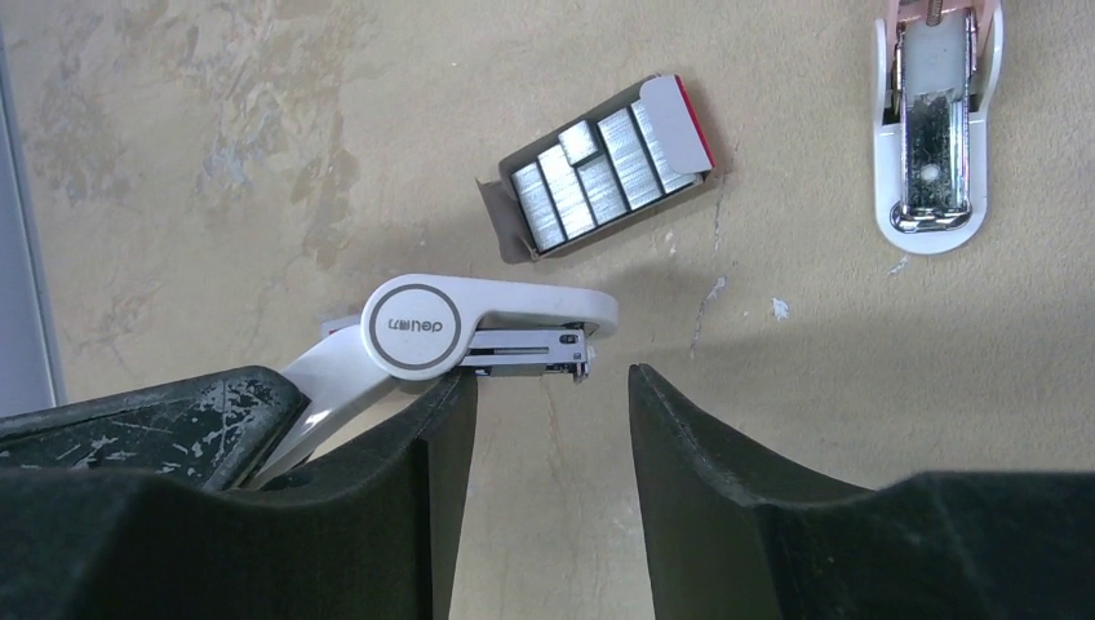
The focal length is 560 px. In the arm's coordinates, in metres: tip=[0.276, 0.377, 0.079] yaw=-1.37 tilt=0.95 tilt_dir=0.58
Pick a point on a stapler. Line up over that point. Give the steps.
Stapler: pixel (936, 35)
Spot straight below the gripper: (551, 376)
Offset right in the picture ≈ 0.089 m
Offset up in the picture ≈ 0.088 m
Picture right, in the arm's axes = (cos(yaw), sin(yaw)) = (cos(-1.37), sin(-1.37)) = (0.199, -0.980)
Picture up, in the arm's axes = (-sin(yaw), cos(yaw)) = (0.980, 0.199)
Move = offset right · picture right + offset up · picture up = 0.089 · (0.199, -0.980) + 0.088 · (0.980, 0.199) = (0.104, -0.070) m
Goal = tip + move = (0.276, 0.377) + (0.104, -0.070) = (0.380, 0.307) m
Distance to move = √(0.104² + (-0.070)²) = 0.125 m
Lined up before the move (within 0.02 m)? 0.125 ≥ 0.02, so no
